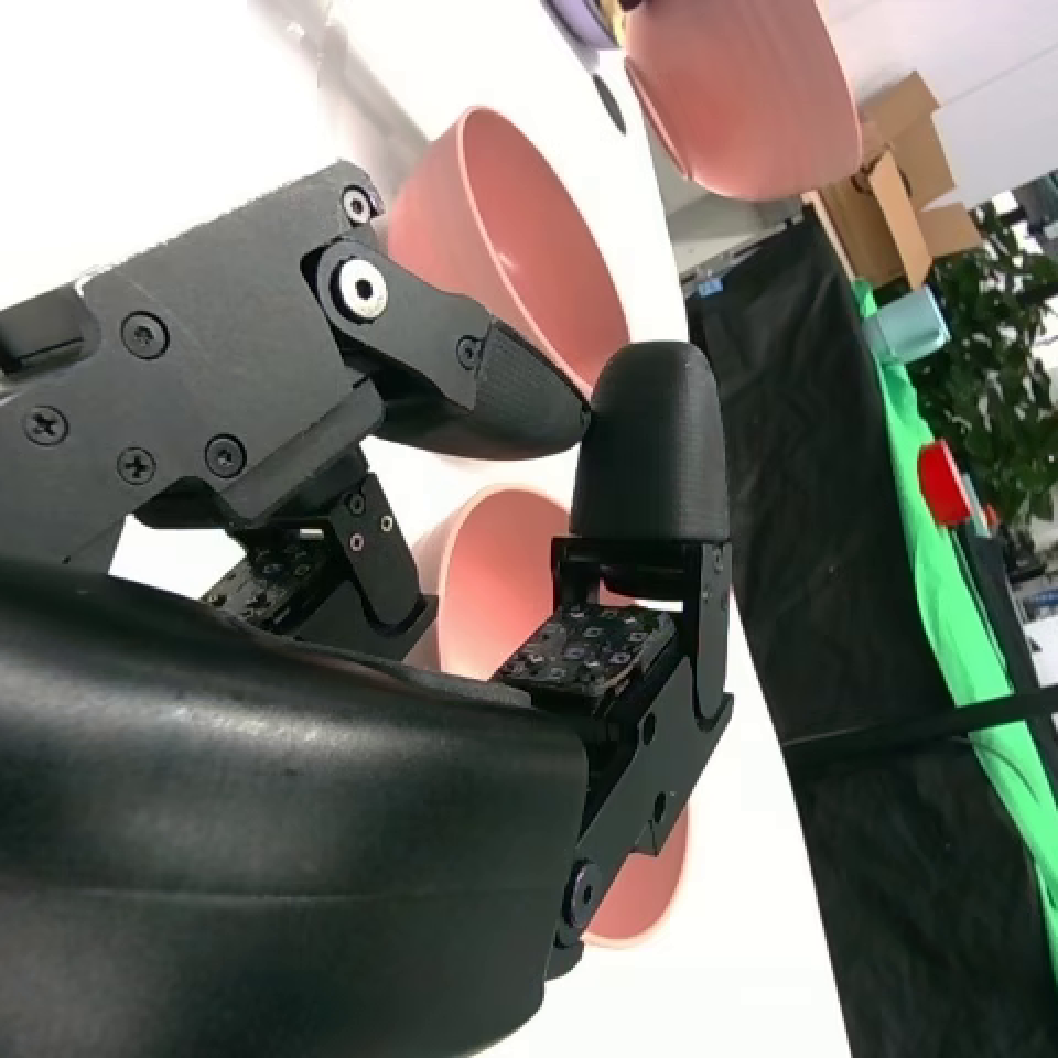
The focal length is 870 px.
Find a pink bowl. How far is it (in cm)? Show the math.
Location: (739, 78)
Edges: (640, 100), (854, 100)
Span in pixels = 854 - 640 = 214 px
Real span ~ 8.2 cm
Distance from the camera = focal length * real span / span in pixels = 870 * 8.2 / 214 = 33.3 cm
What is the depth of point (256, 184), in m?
0.292
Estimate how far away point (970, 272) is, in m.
3.695
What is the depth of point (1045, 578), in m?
4.589
